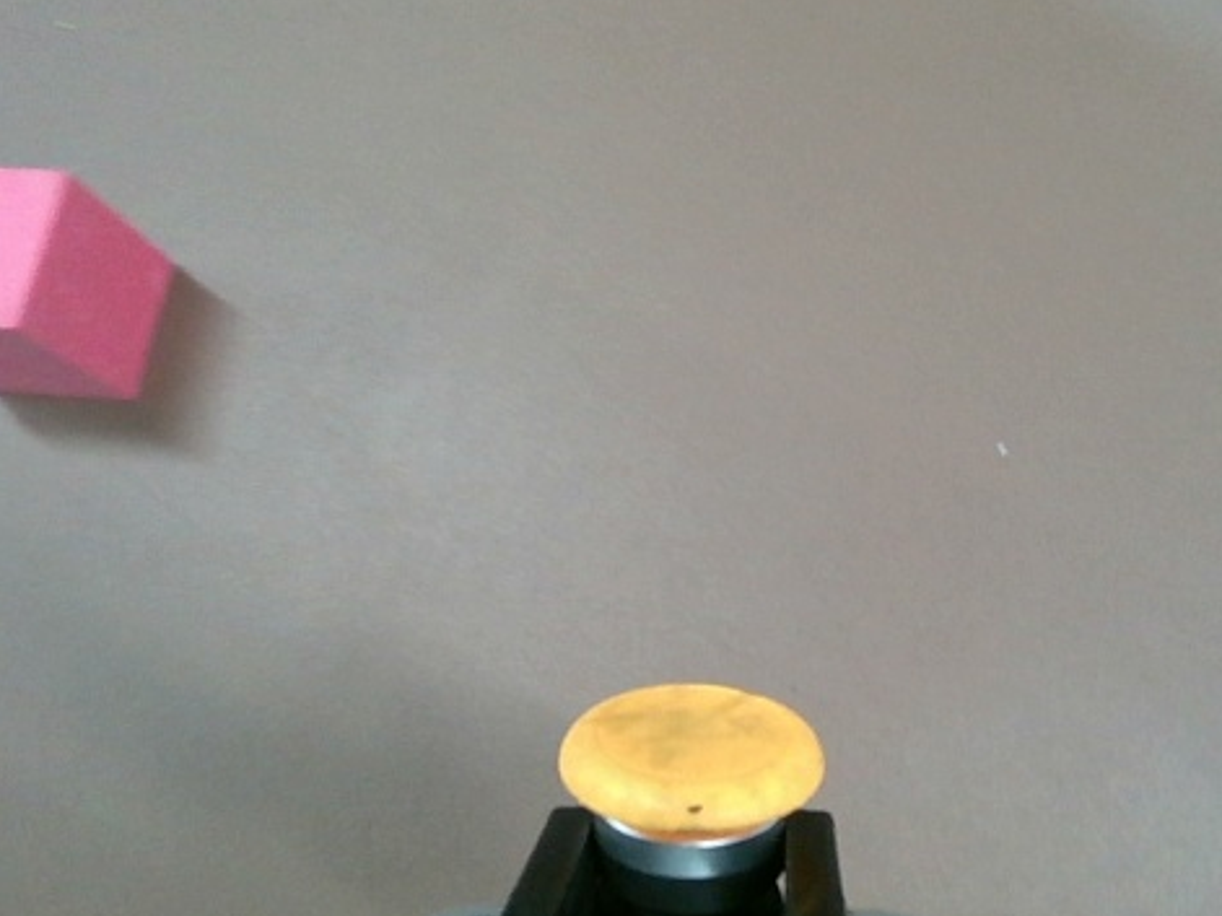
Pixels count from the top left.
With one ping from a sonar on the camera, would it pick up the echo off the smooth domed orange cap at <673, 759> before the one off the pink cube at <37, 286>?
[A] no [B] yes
[B]
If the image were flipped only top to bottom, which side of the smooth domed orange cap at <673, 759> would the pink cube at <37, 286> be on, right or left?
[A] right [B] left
[B]
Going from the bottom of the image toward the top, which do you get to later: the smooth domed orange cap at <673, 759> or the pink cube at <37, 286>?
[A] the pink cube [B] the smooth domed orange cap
[A]
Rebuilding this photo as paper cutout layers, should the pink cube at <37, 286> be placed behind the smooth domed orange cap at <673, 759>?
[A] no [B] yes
[B]
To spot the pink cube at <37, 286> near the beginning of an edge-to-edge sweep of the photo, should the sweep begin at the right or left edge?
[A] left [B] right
[A]
